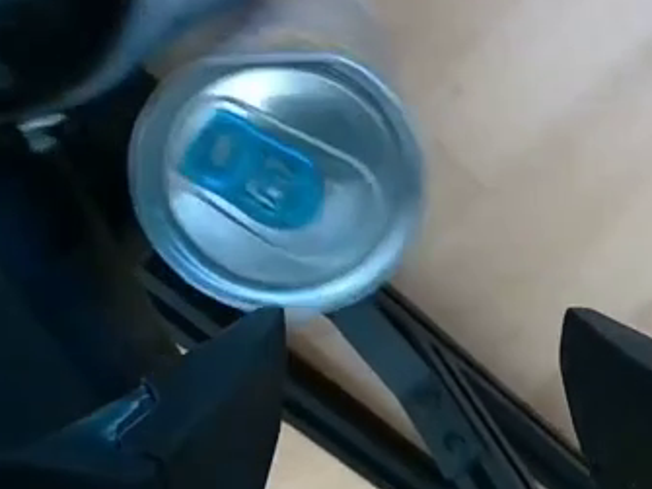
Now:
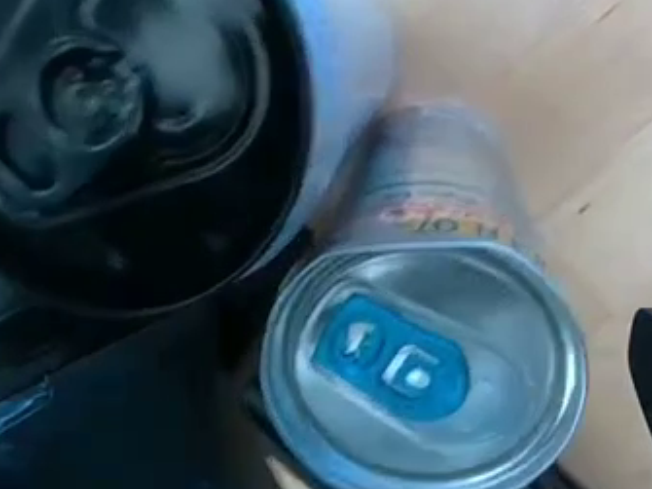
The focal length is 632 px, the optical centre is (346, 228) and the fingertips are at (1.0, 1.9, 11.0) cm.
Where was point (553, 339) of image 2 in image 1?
[396, 152]
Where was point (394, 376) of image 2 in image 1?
[256, 188]
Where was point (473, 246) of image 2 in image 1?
[324, 59]
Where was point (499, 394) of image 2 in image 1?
[351, 204]
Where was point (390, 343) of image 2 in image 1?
[252, 156]
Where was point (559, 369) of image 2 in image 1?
[403, 179]
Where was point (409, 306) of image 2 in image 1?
[267, 121]
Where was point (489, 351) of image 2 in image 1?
[340, 163]
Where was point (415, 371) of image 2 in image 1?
[275, 182]
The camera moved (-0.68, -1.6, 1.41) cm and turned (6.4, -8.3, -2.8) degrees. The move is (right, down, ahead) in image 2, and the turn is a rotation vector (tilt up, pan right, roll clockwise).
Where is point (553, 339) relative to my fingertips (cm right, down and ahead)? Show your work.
Match in image 1: (396, 152)
Lens distortion: small
With the camera's turn undone = (396, 152) rotated by (-6.4, 8.3, 2.8) degrees = (491, 227)
Shift in y = 227 − 339 = -112 px
Pixels from centre = 227 − 228 = -1 px
Depth = (focal length × move down − pixels from centre × move ahead) ÷ shift = (632 × (-1.6) − (-1) × 1.41) ÷ (-112) = (-1011.2 − (-1.41)) ÷ (-112) = -1009.79 ÷ (-112) = 9.0 cm
Right of the camera = (x − centre x) × depth ÷ focal length = (553 − 346) × 9.0 ÷ 632 = 2.9 cm
Down from the camera = (y − centre y) × depth ÷ focal length = (339 − 228) × 9.0 ÷ 632 = 1.6 cm
From the fingertips = (right, down, depth) − fingertips = (2.9, 1.6, 9.0) − (1.0, 1.9, 11.0) = (1.9, -0.3, -2.0) cm
If I closed now, would that point be between the fingertips? yes
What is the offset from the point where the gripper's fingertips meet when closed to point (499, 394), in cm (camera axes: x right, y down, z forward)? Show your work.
Match in image 1: (351, 204)
Lens distortion: small
With the camera's turn undone = (351, 204) rotated by (-6.4, 8.3, 2.8) degrees = (443, 277)
Shift in y = 277 − 394 = -117 px
Pixels from centre = 277 − 228 = 49 px
Depth = (focal length × move down − pixels from centre × move ahead) ÷ shift = (632 × (-1.6) − 49 × 1.41) ÷ (-117) = (-1011.2 − 69.09) ÷ (-117) = -1080.29 ÷ (-117) = 9.2 cm
Right of the camera = (x − centre x) × depth ÷ focal length = (499 − 346) × 9.2 ÷ 632 = 2.2 cm
Down from the camera = (y − centre y) × depth ÷ focal length = (394 − 228) × 9.2 ÷ 632 = 2.4 cm
From the fingertips = (right, down, depth) − fingertips = (2.2, 2.4, 9.2) − (1.0, 1.9, 11.0) = (1.2, 0.5, -1.8) cm
If I closed now, would that point be between the fingertips? yes
